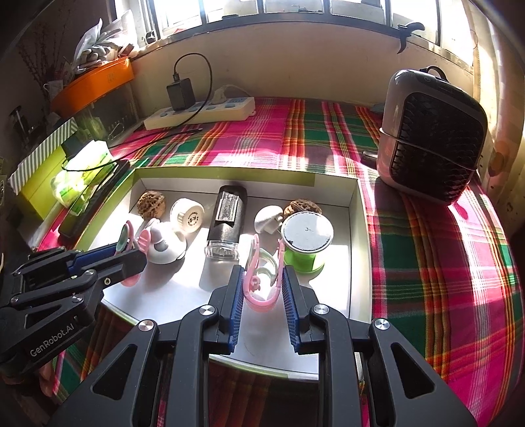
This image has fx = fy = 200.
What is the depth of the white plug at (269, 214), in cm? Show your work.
Physical size: about 2.2 cm
Opposite edges: (268, 233), (270, 205)
Size in the image = sqrt((270 - 268)^2 + (233 - 205)^2) = 28 px
Distance from the camera = focal length * physical size / size in the image = 200 * 2.2 / 28 = 15.7 cm
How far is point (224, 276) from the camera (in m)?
0.147
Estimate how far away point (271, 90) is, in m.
0.402
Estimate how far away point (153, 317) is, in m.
0.127
